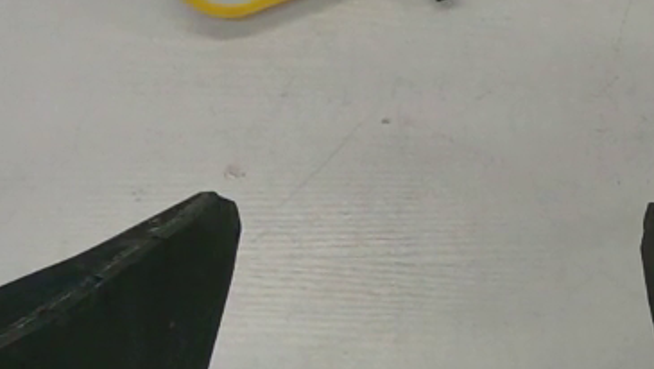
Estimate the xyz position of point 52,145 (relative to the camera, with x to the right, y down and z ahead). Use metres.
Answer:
(-0.117, -0.018, 0.362)

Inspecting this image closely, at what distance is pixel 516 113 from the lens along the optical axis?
36.0 cm

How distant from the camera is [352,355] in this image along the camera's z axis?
1.107ft

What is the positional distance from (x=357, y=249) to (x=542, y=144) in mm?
100

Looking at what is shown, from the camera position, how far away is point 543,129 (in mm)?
358

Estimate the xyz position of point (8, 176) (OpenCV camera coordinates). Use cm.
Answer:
(-13.4, -0.4, 35.9)

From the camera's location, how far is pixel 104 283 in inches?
4.19

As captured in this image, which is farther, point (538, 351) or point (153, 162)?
point (153, 162)

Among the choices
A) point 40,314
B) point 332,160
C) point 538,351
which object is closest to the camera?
point 40,314

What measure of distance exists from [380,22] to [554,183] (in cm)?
11.4

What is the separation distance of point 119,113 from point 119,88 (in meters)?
0.012

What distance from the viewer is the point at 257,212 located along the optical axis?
1.156 feet

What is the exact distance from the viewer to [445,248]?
34.6 cm

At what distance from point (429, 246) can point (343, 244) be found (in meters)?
0.038

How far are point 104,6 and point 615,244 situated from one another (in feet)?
0.857

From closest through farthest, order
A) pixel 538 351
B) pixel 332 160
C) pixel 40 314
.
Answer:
pixel 40 314 → pixel 538 351 → pixel 332 160

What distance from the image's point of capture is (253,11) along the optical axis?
0.353 meters

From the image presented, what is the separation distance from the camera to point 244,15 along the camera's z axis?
37.4 cm

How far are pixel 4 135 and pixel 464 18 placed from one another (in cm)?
21.4

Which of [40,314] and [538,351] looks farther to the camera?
[538,351]

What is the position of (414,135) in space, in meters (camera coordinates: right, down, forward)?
(0.042, -0.023, 0.359)

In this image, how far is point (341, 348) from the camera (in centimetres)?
33.8

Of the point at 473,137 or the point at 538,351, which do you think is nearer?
the point at 538,351
